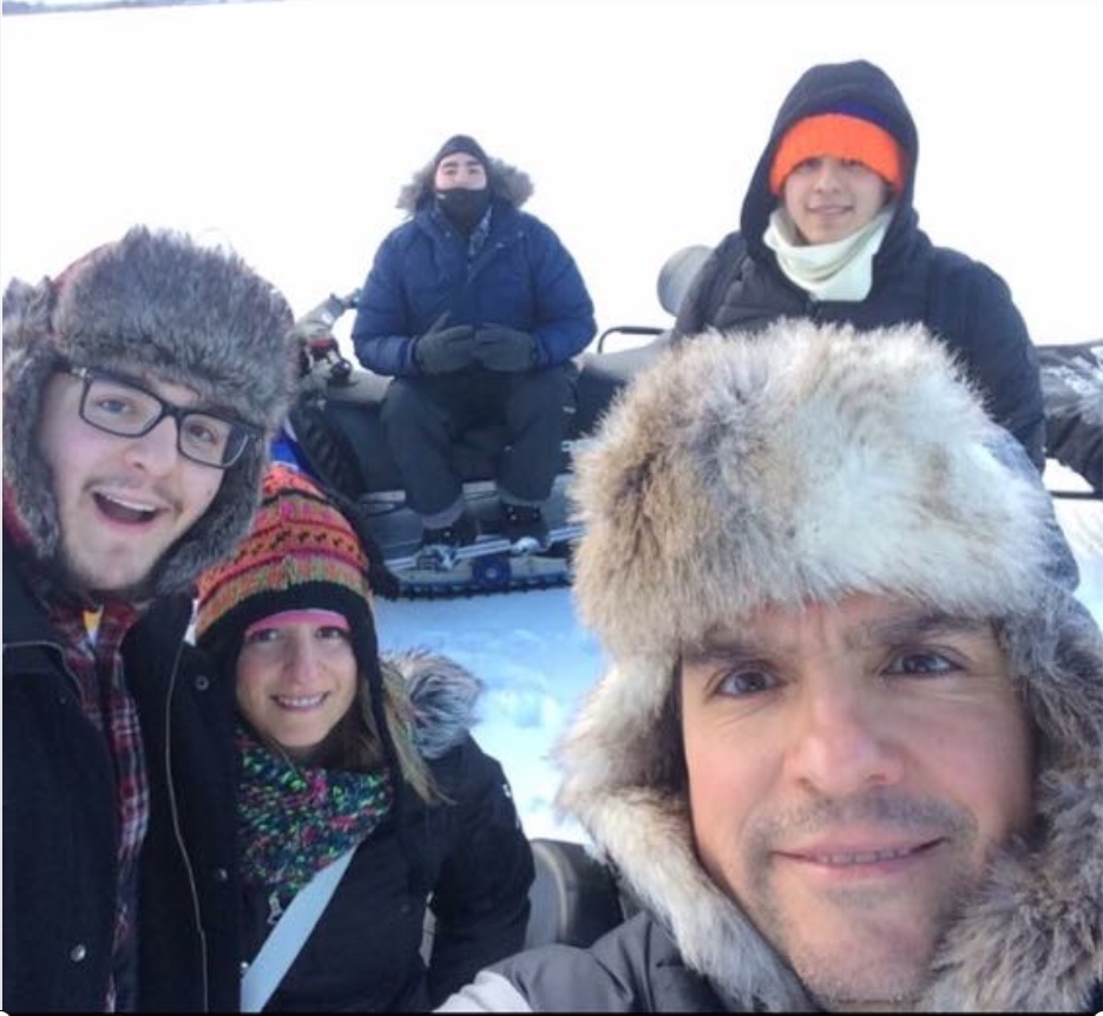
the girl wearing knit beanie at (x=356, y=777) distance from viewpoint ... 8 feet
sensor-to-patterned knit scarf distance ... 7 feet
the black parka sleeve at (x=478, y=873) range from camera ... 8 feet
